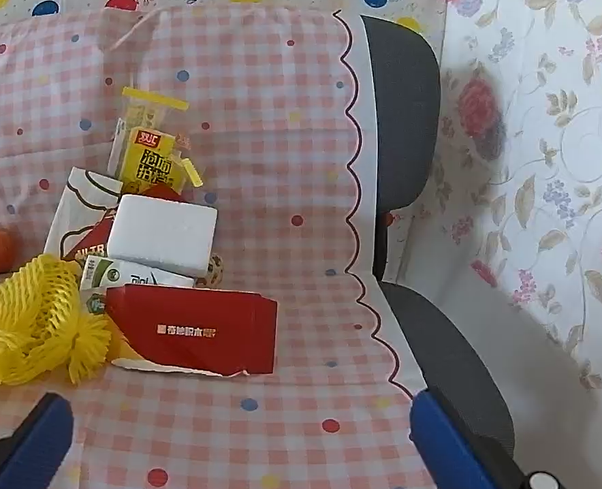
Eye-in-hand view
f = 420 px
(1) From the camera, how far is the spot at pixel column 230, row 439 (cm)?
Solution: About 30.7 cm.
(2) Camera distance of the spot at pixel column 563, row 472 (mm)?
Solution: About 483 mm.
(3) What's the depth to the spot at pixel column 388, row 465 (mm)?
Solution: About 300 mm.
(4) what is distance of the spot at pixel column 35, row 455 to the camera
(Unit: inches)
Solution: About 2.9 in.
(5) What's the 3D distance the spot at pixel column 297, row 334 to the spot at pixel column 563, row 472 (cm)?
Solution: About 48.6 cm.
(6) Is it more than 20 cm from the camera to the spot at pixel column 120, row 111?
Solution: Yep.
